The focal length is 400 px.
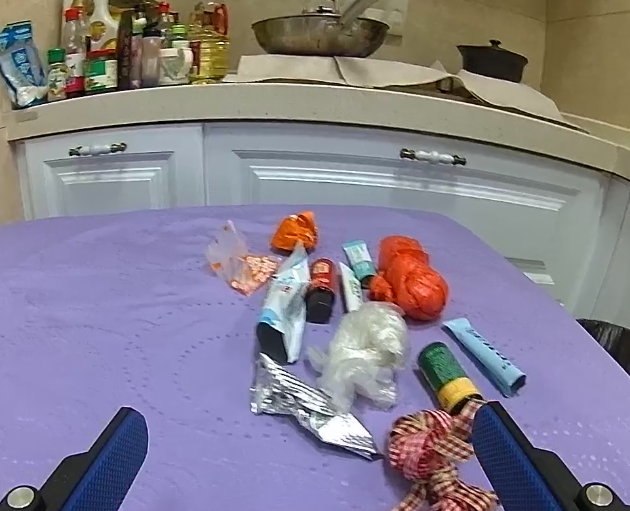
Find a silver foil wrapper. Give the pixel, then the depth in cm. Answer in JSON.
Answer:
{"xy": [303, 403], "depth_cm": 20.2}

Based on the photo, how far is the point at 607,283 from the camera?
68.3 centimetres

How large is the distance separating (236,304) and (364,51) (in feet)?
2.344

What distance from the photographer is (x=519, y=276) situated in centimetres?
41.3

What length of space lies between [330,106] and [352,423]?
21.07 inches

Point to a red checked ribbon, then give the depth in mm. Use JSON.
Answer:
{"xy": [428, 469], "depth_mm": 163}

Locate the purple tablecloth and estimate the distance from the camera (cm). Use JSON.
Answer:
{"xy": [41, 358], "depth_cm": 23.6}

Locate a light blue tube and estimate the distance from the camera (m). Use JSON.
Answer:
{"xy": [484, 354], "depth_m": 0.259}

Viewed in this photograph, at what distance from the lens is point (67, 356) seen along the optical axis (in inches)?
9.52

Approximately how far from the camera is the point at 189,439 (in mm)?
192

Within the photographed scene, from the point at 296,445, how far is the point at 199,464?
0.172ft

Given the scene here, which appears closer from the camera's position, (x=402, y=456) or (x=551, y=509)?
(x=551, y=509)

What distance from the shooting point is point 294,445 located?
7.68 inches

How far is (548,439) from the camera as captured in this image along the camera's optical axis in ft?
0.648

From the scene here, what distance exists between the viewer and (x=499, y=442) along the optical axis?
0.092m

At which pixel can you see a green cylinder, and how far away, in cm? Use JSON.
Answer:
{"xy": [444, 377], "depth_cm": 22.6}

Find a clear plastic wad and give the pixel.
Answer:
[362, 351]

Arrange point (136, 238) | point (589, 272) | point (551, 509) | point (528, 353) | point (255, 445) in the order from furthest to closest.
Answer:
point (589, 272) → point (136, 238) → point (528, 353) → point (255, 445) → point (551, 509)

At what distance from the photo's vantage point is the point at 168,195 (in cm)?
68.8

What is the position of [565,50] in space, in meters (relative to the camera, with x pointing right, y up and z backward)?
(0.752, 0.646, -0.934)

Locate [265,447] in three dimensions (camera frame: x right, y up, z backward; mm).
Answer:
(-26, -100, -193)

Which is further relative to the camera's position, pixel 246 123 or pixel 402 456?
pixel 246 123

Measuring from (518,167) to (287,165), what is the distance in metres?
0.421
